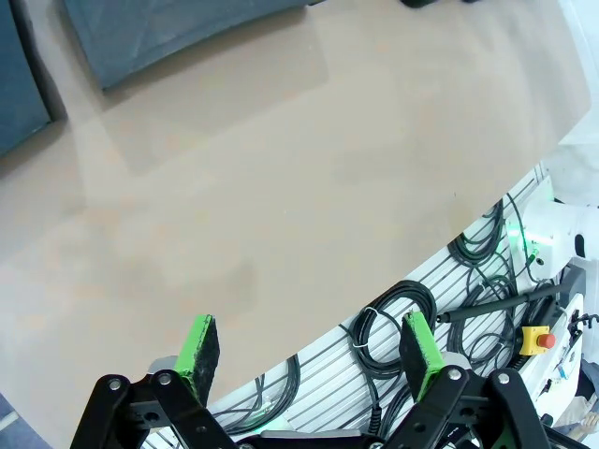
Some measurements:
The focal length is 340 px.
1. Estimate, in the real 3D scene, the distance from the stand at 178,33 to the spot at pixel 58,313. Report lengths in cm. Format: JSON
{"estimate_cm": 27.3}
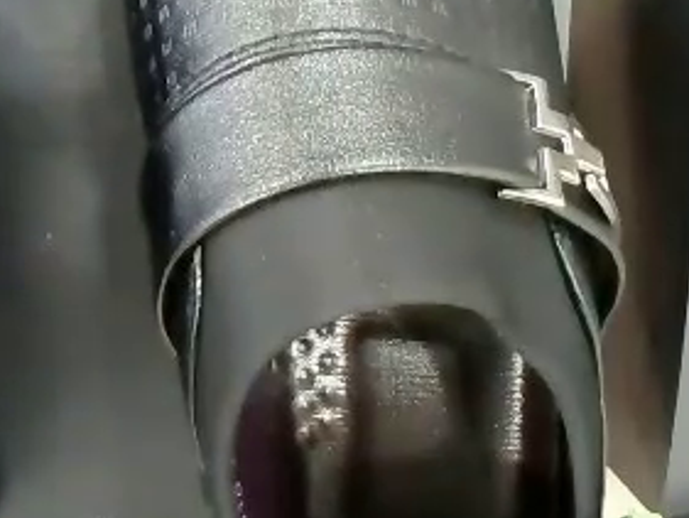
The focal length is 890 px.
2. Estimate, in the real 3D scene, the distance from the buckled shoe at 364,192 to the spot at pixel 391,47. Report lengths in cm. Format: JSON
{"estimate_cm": 2.4}
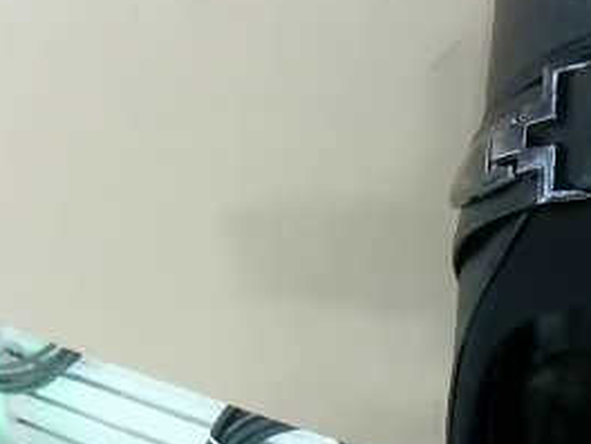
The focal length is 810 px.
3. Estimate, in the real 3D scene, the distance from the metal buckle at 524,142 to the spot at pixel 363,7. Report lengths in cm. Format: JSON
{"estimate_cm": 8.9}
